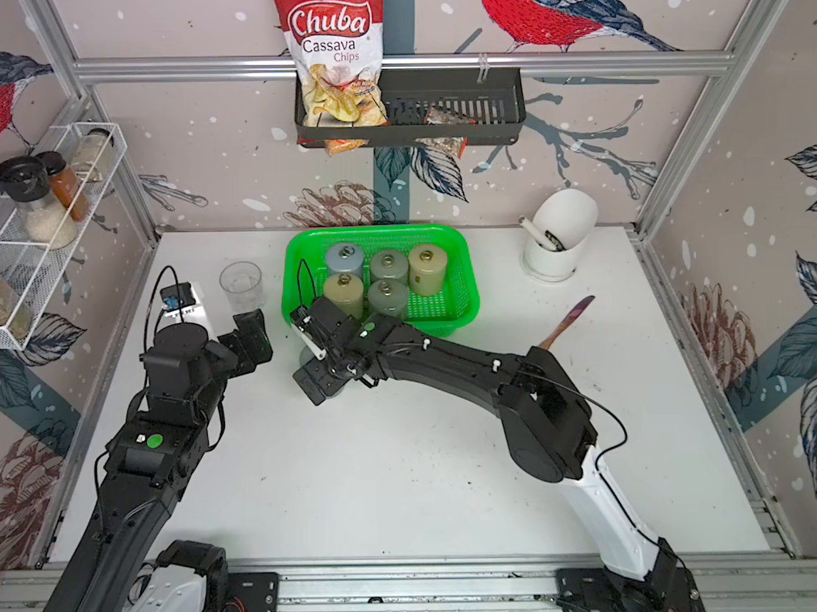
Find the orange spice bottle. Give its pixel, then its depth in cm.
(63, 183), 76.3 cm
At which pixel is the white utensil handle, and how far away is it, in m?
(542, 239), 1.061 m
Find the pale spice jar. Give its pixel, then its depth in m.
(89, 149), 0.875 m
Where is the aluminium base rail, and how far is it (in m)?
(415, 598), 0.757 m
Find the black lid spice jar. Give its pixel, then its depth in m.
(25, 180), 0.689 m
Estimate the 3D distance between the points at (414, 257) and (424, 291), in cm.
8.5
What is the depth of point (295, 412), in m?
0.94
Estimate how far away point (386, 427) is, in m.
0.92
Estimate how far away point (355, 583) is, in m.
0.77
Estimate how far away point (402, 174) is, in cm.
118.0
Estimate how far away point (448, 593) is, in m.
0.77
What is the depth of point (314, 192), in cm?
120.9
